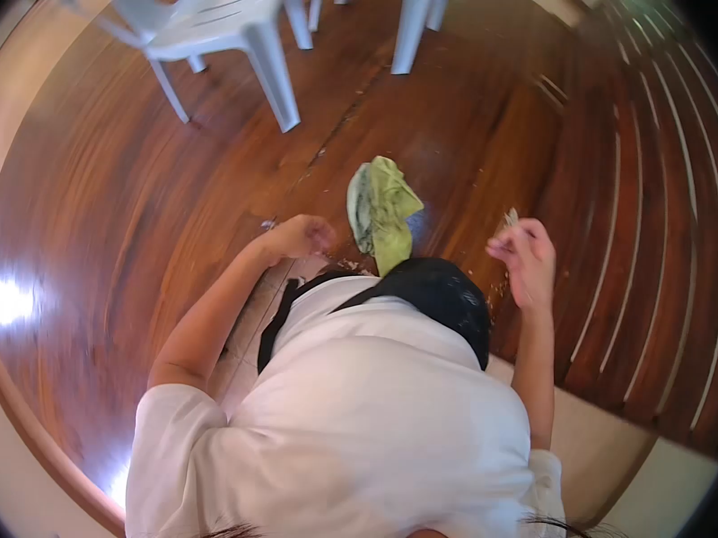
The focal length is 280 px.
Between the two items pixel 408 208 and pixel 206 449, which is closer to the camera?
pixel 206 449

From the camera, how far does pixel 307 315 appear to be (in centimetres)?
37.8

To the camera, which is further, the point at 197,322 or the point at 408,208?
the point at 408,208

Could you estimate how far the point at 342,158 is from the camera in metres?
0.812

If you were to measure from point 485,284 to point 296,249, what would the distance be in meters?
0.709

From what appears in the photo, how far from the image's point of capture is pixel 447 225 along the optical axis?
2.794 feet

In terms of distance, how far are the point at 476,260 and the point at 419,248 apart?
213mm

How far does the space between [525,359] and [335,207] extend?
2.136 feet

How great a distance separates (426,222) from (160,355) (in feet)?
2.549

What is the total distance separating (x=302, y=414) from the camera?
0.157m

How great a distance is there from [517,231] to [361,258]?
529mm

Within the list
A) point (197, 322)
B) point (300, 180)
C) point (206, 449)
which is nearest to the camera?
point (206, 449)

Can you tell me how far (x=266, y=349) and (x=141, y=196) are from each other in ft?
2.750

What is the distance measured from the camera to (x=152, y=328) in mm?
737

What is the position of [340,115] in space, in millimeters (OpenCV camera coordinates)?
(-57, -511, 820)

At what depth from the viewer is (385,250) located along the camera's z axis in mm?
790

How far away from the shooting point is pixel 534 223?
1.030 feet

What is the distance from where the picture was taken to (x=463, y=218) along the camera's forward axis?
2.849ft

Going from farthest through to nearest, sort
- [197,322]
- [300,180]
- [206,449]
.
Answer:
[300,180]
[197,322]
[206,449]

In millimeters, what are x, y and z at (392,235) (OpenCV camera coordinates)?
(96, -97, 792)

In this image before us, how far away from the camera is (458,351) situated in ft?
0.988

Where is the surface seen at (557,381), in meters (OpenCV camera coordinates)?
(0.441, 0.244, 0.457)
